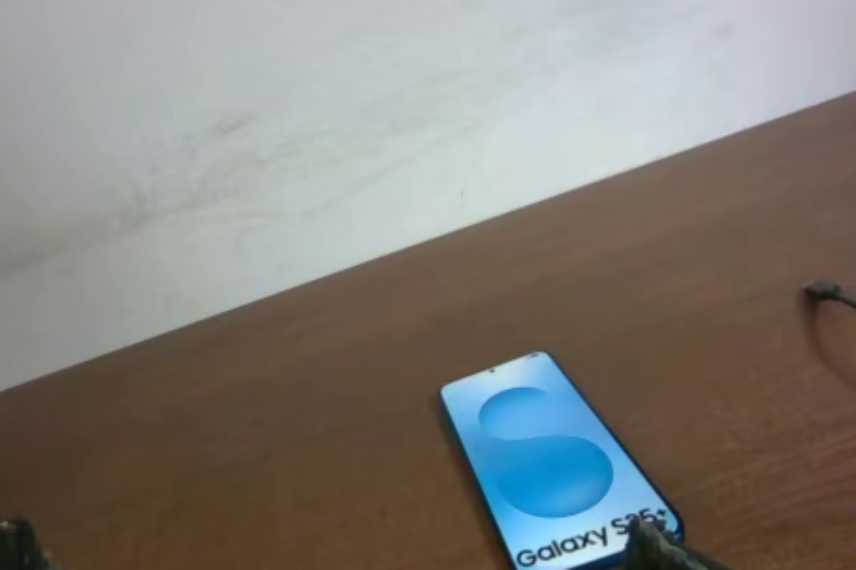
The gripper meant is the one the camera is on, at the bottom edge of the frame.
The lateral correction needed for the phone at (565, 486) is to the right.
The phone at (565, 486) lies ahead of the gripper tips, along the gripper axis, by seventeen centimetres.
